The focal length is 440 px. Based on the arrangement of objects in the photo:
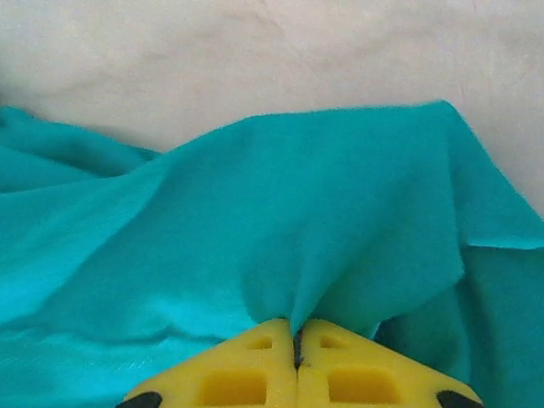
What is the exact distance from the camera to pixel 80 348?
0.462ft

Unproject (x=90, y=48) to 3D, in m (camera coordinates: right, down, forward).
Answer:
(-0.078, -0.067, 0.188)

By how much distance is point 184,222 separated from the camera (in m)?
0.128

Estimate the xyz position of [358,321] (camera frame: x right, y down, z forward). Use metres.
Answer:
(0.020, 0.027, 0.100)

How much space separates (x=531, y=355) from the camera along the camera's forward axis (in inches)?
4.15

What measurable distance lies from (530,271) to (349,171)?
53 mm

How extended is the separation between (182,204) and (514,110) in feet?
0.329

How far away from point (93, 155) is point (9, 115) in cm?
6.0

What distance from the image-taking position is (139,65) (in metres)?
0.178

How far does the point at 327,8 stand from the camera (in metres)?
0.141

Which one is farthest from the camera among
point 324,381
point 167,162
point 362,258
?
point 167,162

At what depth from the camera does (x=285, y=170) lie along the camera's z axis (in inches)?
4.72

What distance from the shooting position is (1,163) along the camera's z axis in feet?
0.542

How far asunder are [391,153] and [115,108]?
12.6 cm

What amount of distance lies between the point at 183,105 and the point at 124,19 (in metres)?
0.046

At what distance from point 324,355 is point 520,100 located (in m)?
0.095

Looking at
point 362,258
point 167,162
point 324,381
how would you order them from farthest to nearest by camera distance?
point 167,162 > point 362,258 > point 324,381

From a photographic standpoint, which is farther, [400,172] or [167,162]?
[167,162]

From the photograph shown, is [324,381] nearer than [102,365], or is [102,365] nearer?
[324,381]

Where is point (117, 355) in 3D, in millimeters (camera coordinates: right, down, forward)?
(-47, 46, 138)

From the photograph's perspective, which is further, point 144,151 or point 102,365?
point 144,151

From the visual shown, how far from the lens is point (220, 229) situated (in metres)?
0.124

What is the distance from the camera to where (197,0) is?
16.2 cm
